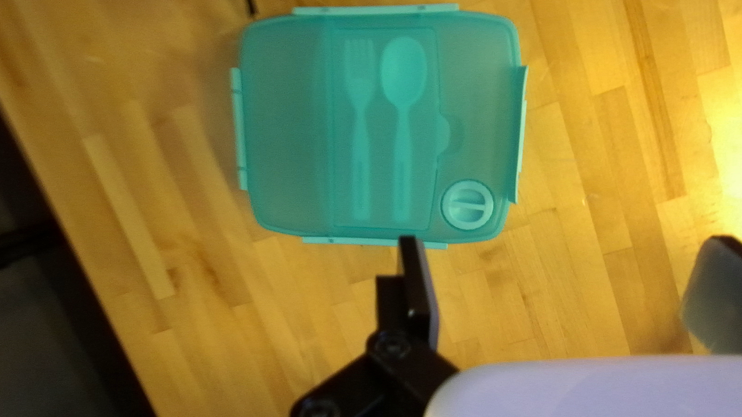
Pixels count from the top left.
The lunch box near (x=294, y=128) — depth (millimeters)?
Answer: Approximately 414 millimeters.
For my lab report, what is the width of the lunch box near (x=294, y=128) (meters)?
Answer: Maybe 0.245 meters.
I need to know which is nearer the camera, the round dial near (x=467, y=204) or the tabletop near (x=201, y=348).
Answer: The round dial is the nearer one.
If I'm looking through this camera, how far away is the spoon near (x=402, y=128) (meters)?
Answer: Looks like 0.394 meters.
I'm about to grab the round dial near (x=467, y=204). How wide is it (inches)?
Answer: Something like 1.7 inches.
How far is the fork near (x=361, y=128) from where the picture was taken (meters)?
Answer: I'd say 0.400 meters.
